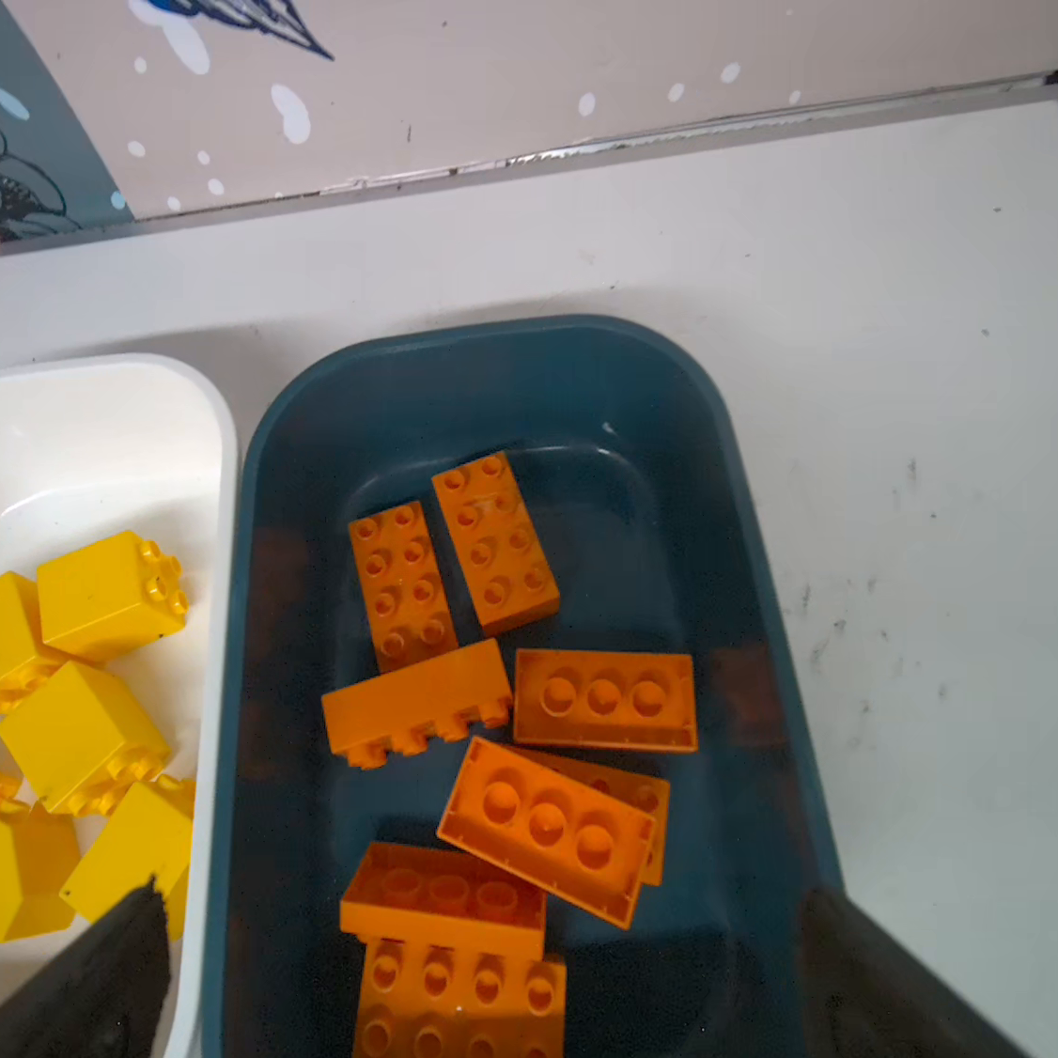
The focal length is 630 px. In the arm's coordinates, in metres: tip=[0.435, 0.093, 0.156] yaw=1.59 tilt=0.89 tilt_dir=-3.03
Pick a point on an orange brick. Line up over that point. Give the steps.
Orange brick: pixel (526, 816)
Where the gripper would land: (525, 888)
Error right in the picture ≈ 0.001 m
Error up in the picture ≈ 0.020 m
Picture right, in the arm's axes = (cos(yaw), sin(yaw)) = (cos(1.59), sin(1.59)) = (-0.019, 1.000)
Picture up, in the arm's axes = (-sin(yaw), cos(yaw)) = (-1.000, -0.019)
Move = error right * picture right + error up * picture up = 0.001 * (-0.019, 1.000) + 0.020 * (-1.000, -0.019) = (-0.020, 0.001) m
New position = tip + move = (0.435, 0.093) + (-0.020, 0.001) = (0.415, 0.094) m
Distance to move = sqrt((-0.020)^2 + 0.001^2) = 0.02002 m
Already lined up (within 0.02 m)? 0.02002 >= 0.02, so no
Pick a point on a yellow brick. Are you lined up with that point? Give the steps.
Yellow brick: pixel (113, 600)
Where the gripper would land: (525, 888)
Error right in the picture ≈ -0.152 m
Error up in the picture ≈ 0.089 m
Picture right, in the arm's axes = (cos(yaw), sin(yaw)) = (cos(1.59), sin(1.59)) = (-0.019, 1.000)
Picture up, in the arm's axes = (-sin(yaw), cos(yaw)) = (-1.000, -0.019)
Move = error right * picture right + error up * picture up = -0.152 * (-0.019, 1.000) + 0.089 * (-1.000, -0.019) = (-0.086, -0.154) m
New position = tip + move = (0.435, 0.093) + (-0.086, -0.154) = (0.349, -0.061) m
Distance to move = sqrt((-0.086)^2 + (-0.154)^2) = 0.176 m
Lined up (within 0.02 m)? 0.176 >= 0.02, so no
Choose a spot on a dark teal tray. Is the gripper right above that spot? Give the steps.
Dark teal tray: pixel (601, 409)
Where the gripper would land: (525, 888)
Error right in the picture ≈ 0.034 m
Error up in the picture ≈ 0.160 m
Picture right, in the arm's axes = (cos(yaw), sin(yaw)) = (cos(1.59), sin(1.59)) = (-0.019, 1.000)
Picture up, in the arm's axes = (-sin(yaw), cos(yaw)) = (-1.000, -0.019)
Move = error right * picture right + error up * picture up = 0.034 * (-0.019, 1.000) + 0.160 * (-1.000, -0.019) = (-0.161, 0.031) m
New position = tip + move = (0.435, 0.093) + (-0.161, 0.031) = (0.274, 0.124) m
Distance to move = sqrt((-0.161)^2 + 0.031^2) = 0.164 m
Lined up (within 0.02 m)? 0.164 >= 0.02, so no
